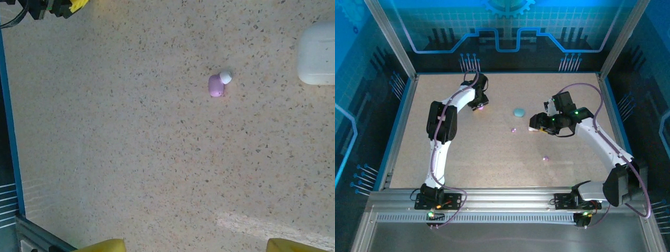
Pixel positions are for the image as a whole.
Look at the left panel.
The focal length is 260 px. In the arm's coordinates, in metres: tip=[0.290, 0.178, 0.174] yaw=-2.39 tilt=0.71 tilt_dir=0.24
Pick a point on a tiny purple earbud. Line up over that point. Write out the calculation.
Tiny purple earbud: at (216, 84)
Where the gripper would land: (306, 175)
Gap right in the image ≈ -0.083 m
Gap up in the image ≈ 0.083 m
Image right, in the arm's axes = (cos(yaw), sin(yaw)) = (cos(-2.39), sin(-2.39)) = (-0.731, -0.683)
Image up, in the arm's axes = (-sin(yaw), cos(yaw)) = (0.683, -0.731)
Move = gap right · image right + gap up · image up = -0.083 · (-0.731, -0.683) + 0.083 · (0.683, -0.731) = (0.117, -0.004) m
Goal = tip + move = (0.290, 0.178) + (0.117, -0.004) = (0.407, 0.174) m
Length of the move = √(0.117² + (-0.004)²) = 0.117 m
Lined up before moving (within 0.02 m)? 0.117 ≥ 0.02, so no
